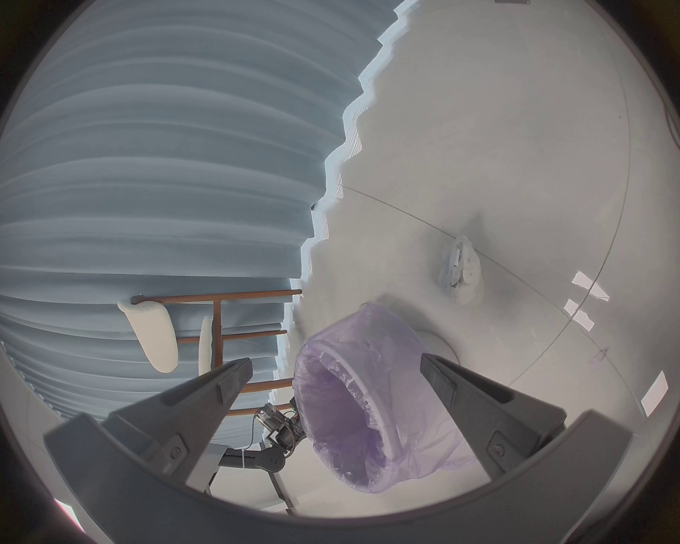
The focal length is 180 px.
pixel (264, 331) vs pixel (436, 205), which is further away

pixel (264, 331)

Please report the distance between the lens and pixel (253, 314). Give it in millimetres. Leave out the unit.

878

Along the viewing direction, how far away is pixel (283, 147) (millimetres)? Leave out the unit.

542

